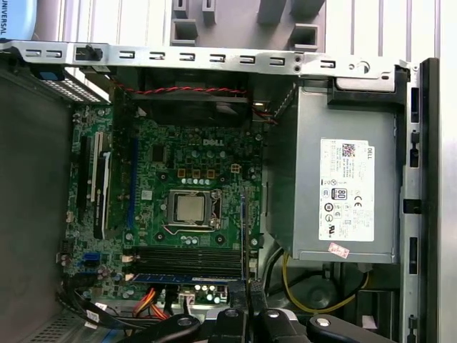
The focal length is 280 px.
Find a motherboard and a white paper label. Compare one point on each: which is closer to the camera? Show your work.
Motherboard: pixel (166, 196), depth: about 35.6 cm
White paper label: pixel (346, 201), depth: about 21.7 cm
Depths: 21.7 < 35.6
Closer: white paper label
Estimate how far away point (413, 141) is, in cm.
20.9
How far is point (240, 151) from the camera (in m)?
0.36
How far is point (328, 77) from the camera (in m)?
0.21
